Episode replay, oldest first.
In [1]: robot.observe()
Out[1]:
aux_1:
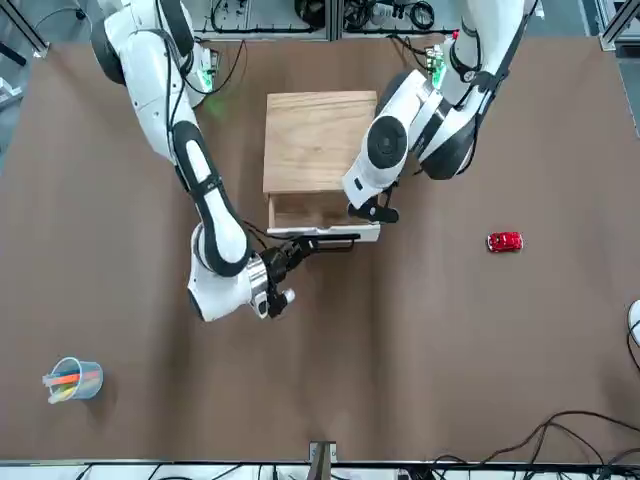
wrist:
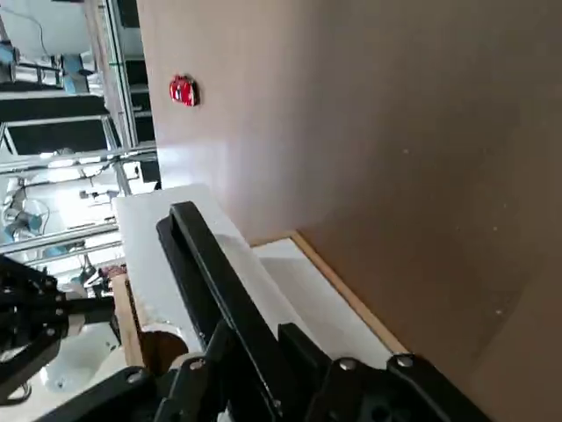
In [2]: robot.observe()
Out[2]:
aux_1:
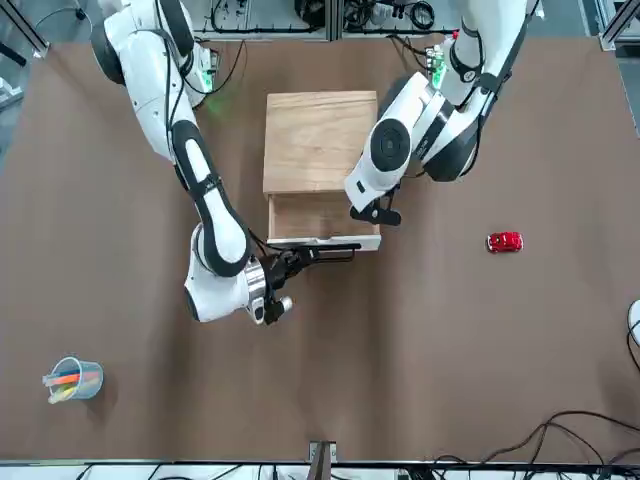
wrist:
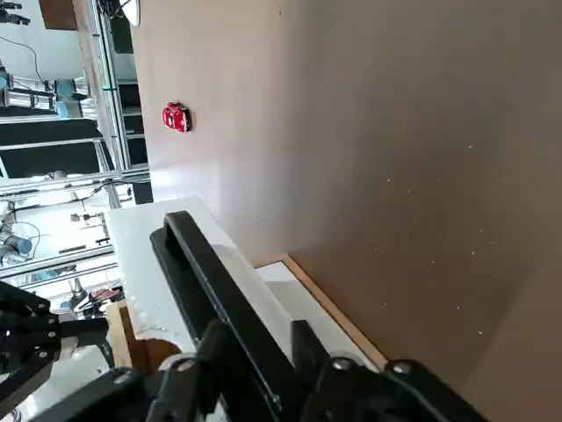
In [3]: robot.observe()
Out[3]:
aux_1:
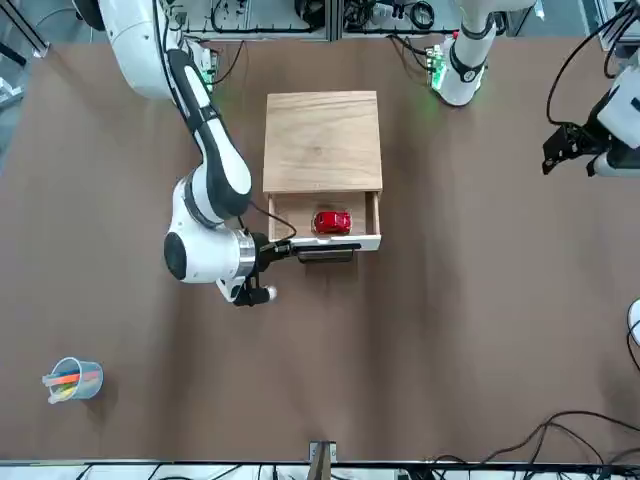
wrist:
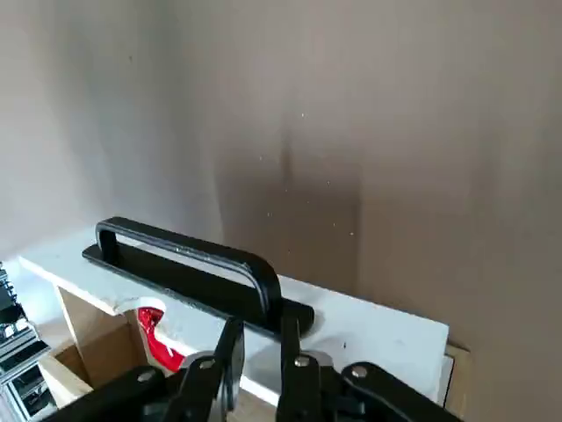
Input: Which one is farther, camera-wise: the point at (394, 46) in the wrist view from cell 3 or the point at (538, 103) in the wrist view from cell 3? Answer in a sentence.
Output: Between the point at (394, 46) in the wrist view from cell 3 and the point at (538, 103) in the wrist view from cell 3, the more distant from the lens is the point at (394, 46) in the wrist view from cell 3.
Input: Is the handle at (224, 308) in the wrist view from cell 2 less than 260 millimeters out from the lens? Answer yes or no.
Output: Yes
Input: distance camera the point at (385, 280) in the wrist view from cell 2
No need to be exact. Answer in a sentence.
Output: The camera's distance to the point at (385, 280) in the wrist view from cell 2 comes out to 282 millimeters.
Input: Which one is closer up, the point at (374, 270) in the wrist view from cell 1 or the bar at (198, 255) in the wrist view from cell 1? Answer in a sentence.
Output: Of the point at (374, 270) in the wrist view from cell 1 and the bar at (198, 255) in the wrist view from cell 1, nearest the camera position is the bar at (198, 255) in the wrist view from cell 1.
